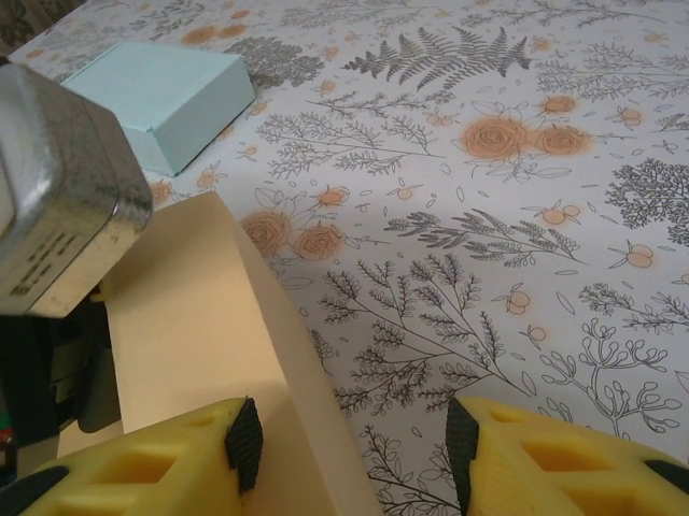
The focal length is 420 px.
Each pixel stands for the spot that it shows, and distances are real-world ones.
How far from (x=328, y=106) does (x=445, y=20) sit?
154mm

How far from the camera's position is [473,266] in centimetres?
23.3

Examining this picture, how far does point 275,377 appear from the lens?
106 mm

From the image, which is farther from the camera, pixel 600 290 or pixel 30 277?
pixel 600 290

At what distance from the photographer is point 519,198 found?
10.01 inches

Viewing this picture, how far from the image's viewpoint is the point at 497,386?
19.2 centimetres

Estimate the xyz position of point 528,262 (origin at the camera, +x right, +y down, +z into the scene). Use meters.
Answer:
(0.098, 0.003, 0.227)

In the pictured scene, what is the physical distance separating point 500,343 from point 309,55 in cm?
32.7

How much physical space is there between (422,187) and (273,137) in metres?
0.134

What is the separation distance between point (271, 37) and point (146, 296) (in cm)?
39.7

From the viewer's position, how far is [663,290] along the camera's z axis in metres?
0.205

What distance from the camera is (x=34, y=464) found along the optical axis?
11.4 centimetres

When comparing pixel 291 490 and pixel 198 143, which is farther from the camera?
pixel 198 143

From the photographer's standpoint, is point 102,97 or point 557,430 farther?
point 102,97

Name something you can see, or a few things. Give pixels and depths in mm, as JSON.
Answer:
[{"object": "teal box", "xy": [163, 97], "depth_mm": 319}, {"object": "panel", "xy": [195, 312], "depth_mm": 120}]

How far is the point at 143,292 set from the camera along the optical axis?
12.6cm

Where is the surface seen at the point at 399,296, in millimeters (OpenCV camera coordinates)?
(28, 21, 230)

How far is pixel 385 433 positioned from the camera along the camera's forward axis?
0.190 meters
